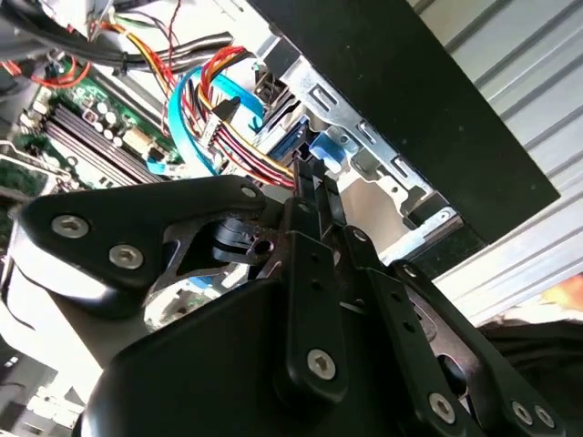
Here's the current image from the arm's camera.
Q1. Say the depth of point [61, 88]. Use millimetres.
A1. 296 mm

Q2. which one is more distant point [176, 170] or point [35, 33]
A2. point [176, 170]

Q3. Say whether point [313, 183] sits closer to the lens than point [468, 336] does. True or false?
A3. false

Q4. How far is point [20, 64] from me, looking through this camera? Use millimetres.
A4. 252 mm

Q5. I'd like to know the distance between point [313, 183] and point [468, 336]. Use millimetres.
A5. 77 mm

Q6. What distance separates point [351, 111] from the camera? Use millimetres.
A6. 141 mm

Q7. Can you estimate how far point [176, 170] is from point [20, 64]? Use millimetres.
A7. 128 mm

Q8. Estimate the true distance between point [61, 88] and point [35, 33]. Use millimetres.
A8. 112 mm

